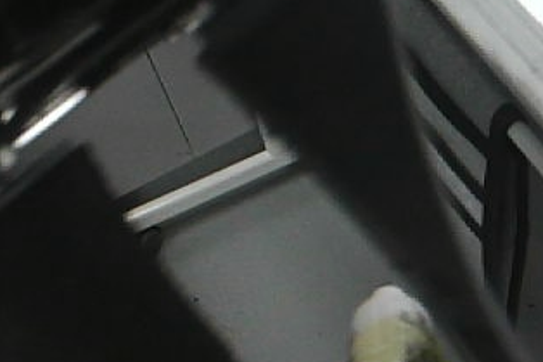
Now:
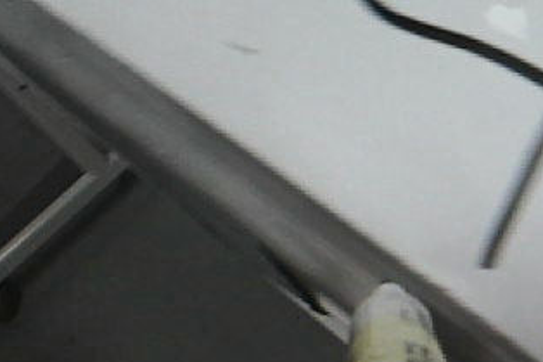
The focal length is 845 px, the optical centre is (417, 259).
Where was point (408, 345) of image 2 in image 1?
moved
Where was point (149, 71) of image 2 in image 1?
out of view
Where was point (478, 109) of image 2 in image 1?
out of view
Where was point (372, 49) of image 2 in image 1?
out of view
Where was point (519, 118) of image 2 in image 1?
out of view
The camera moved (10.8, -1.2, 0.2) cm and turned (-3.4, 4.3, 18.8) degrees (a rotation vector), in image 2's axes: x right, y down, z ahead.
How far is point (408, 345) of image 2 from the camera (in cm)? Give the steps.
Match in image 1: it moved, so can't triangulate
Depth by eye ~ 12.6 cm
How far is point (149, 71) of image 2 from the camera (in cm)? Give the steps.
Match in image 1: out of view, so can't triangulate
Depth by eye ~ 24.2 cm
